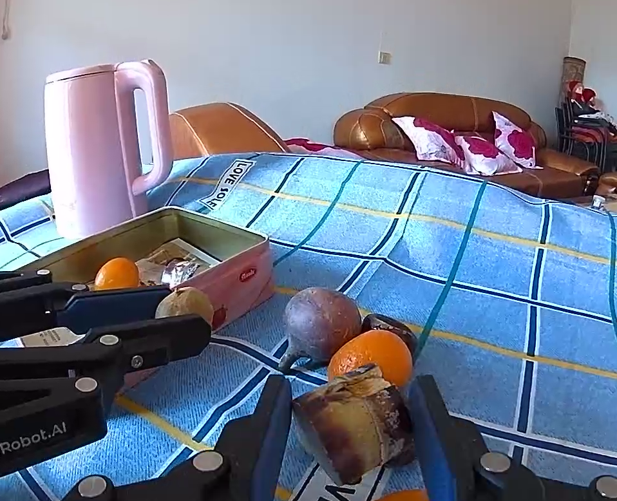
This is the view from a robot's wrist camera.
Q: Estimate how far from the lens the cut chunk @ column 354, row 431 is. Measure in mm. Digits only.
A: 101
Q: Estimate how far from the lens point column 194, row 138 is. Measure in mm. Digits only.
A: 1256
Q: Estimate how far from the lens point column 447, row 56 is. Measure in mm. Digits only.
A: 2753
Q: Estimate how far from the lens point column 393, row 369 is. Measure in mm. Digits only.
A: 188
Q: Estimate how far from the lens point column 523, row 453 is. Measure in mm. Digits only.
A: 159
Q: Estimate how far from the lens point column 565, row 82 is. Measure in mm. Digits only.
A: 3288
